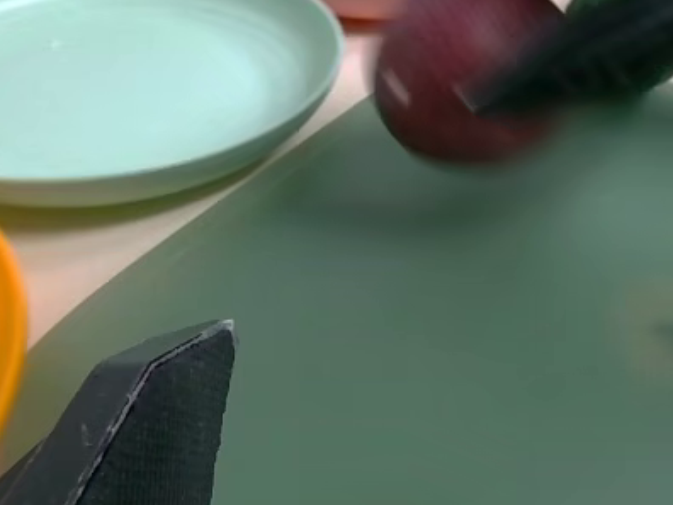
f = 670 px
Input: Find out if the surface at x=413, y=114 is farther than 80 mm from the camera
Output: yes
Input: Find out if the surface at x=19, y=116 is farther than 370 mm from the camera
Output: no
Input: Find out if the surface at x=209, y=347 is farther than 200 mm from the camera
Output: no
